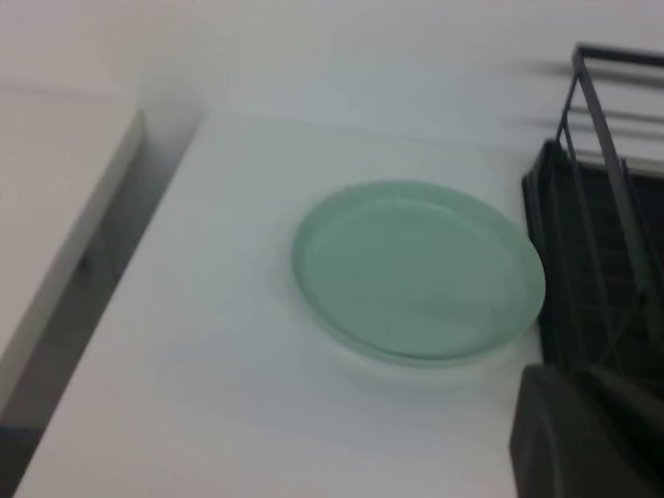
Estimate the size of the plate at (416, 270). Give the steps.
True span ≈ 19.1 cm
Edges: (293, 250), (544, 291)
Span in the image = sqrt((544 - 293)^2 + (291 - 250)^2) = 254 px
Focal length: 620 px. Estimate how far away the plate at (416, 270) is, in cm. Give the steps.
Depth = focal length * true span / span in the image = 620 * 19.1 / 254 = 46.6 cm
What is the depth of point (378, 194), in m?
0.549
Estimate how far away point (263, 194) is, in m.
0.550
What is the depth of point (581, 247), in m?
0.498
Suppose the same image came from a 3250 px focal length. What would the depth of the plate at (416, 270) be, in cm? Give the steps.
Depth = focal length * true span / span in the image = 3250 * 19.1 / 254 = 244.4 cm
